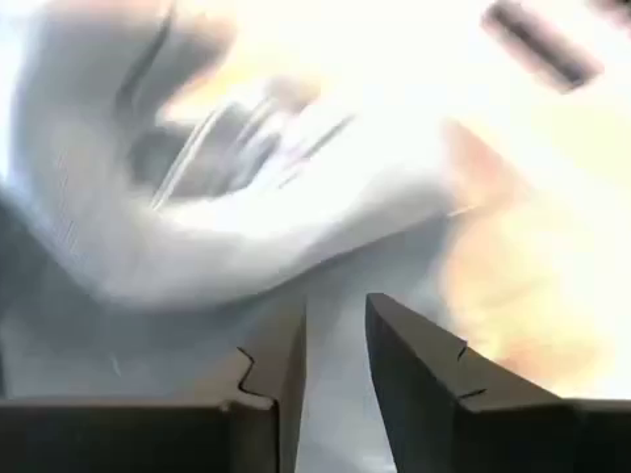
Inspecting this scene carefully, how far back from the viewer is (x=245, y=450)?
3.5cm

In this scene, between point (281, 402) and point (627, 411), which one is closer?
point (627, 411)

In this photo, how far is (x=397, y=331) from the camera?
8.1 centimetres

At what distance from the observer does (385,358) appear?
0.09 m

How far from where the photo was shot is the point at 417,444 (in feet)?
0.23

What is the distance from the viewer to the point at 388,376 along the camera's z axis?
84 millimetres

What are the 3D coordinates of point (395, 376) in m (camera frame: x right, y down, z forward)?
(0.015, 0.027, 0.081)

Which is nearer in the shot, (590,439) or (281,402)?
(590,439)

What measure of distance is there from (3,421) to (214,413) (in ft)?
0.06

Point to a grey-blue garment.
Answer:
(337,309)

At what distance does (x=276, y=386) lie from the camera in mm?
61

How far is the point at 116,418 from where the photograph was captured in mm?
33

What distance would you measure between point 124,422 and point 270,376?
1.26 inches

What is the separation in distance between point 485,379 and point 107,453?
0.05 m

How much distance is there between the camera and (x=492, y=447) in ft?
0.16

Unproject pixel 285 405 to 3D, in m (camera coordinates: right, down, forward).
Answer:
(-0.004, 0.023, 0.057)

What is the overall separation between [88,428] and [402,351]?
0.06m
